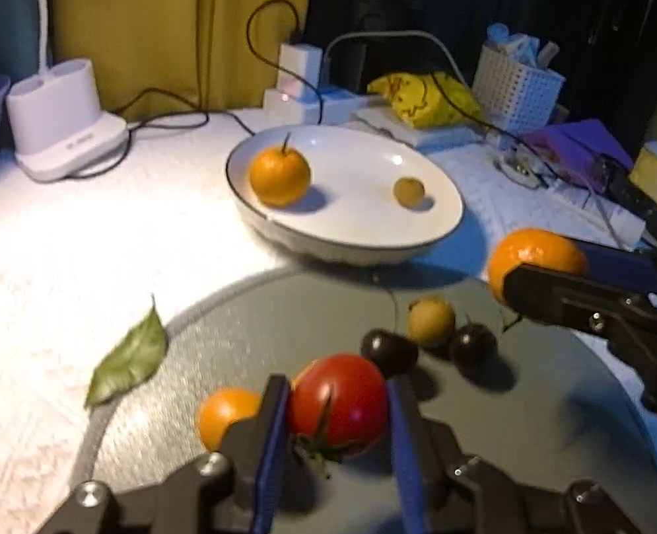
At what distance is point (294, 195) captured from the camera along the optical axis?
0.909 ft

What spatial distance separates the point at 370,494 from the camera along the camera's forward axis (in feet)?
0.488

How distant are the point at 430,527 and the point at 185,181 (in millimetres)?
301

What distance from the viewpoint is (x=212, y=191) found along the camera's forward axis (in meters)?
0.302

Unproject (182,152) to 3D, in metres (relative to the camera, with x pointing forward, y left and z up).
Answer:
(0.344, 0.133, 0.105)

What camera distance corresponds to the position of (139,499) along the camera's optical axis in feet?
0.220

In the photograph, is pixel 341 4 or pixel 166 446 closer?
pixel 166 446

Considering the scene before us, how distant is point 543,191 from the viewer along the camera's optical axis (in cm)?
40.8

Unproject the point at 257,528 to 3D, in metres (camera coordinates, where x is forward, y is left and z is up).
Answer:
(0.065, 0.014, -0.049)

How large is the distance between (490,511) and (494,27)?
588mm

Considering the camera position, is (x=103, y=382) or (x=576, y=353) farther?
(x=576, y=353)

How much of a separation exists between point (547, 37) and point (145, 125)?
0.937m

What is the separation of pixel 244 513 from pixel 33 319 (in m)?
0.186

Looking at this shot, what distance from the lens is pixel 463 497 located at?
70 mm

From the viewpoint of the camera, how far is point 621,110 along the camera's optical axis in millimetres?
792

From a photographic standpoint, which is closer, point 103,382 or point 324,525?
point 324,525

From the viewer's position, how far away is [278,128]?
0.334m

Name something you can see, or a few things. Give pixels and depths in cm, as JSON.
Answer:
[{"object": "red tomato", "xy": [339, 408], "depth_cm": 10.3}]
